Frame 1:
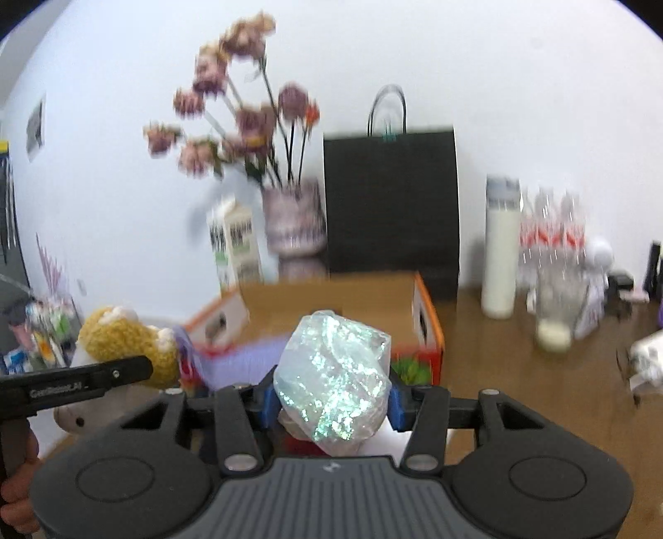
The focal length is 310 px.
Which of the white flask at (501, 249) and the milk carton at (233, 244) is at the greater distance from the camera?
Comparing the white flask at (501, 249) with the milk carton at (233, 244), the object at greater depth is the milk carton.
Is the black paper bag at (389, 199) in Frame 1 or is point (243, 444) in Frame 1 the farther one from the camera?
Out of the black paper bag at (389, 199) in Frame 1 and point (243, 444) in Frame 1, the one further from the camera is the black paper bag at (389, 199) in Frame 1.
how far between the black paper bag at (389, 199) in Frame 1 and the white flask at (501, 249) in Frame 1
The segment joining the black paper bag at (389, 199) in Frame 1 and the white flask at (501, 249) in Frame 1 has a length of 217mm.
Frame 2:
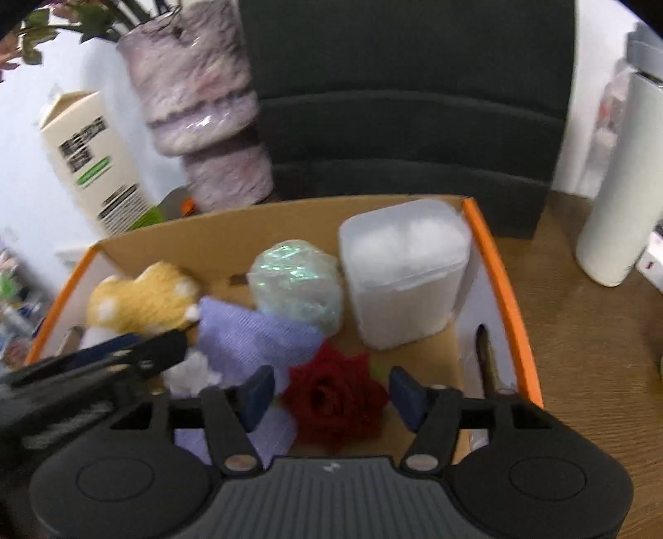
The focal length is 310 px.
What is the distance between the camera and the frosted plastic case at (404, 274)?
The z-distance from the camera to the frosted plastic case at (404, 274) is 155mm.
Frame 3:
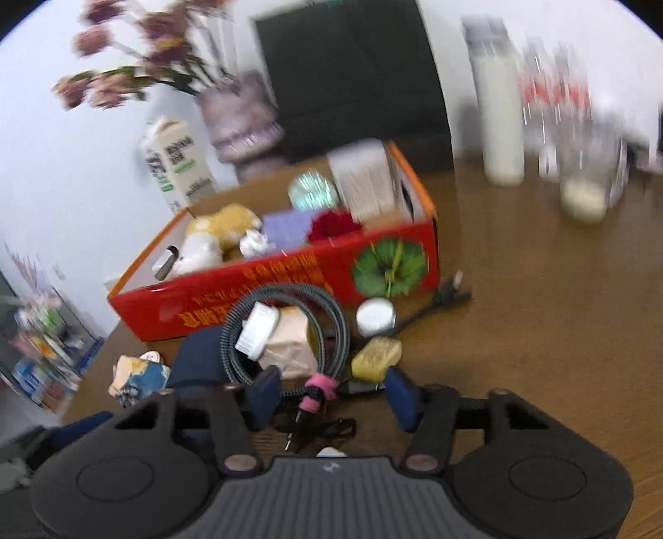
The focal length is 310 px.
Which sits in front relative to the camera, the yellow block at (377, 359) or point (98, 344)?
Looking at the yellow block at (377, 359) and point (98, 344), what sits nearer the lens is the yellow block at (377, 359).
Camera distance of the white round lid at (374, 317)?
The camera is separated from the white round lid at (374, 317) by 230mm.
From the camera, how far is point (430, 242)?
In this image, the depth of point (430, 242) is roughly 211mm.
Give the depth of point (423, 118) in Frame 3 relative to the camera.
Along the camera's viewing axis, point (423, 118) in Frame 3 is 378mm out.
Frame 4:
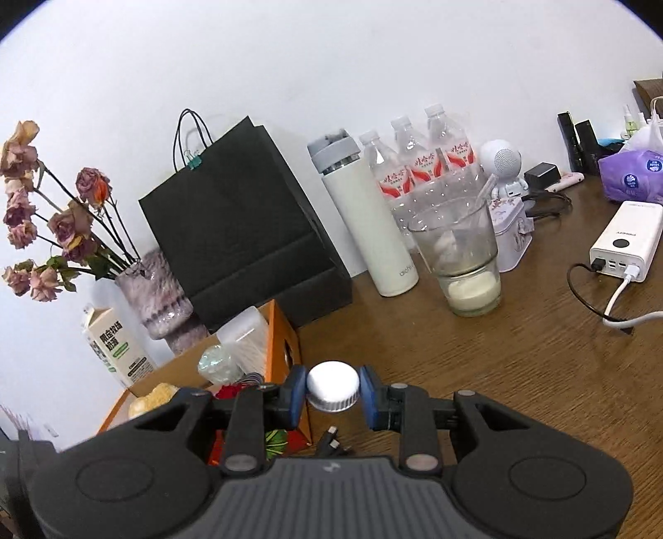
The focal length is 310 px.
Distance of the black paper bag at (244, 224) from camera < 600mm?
yep
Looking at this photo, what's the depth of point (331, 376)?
Point (331, 376) sits 122mm from the camera.
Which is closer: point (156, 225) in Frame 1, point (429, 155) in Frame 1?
Measured from the camera, the closer of point (156, 225) in Frame 1 and point (429, 155) in Frame 1 is point (429, 155) in Frame 1.
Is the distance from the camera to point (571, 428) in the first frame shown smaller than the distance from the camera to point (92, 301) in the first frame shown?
yep
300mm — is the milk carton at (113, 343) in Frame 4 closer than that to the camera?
nope
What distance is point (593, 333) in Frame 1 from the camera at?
Seen from the camera, point (593, 333) in Frame 1 lies at a depth of 379mm.
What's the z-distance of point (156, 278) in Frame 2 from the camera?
Along the camera's viewing axis, point (156, 278) in Frame 2 is 204mm out.
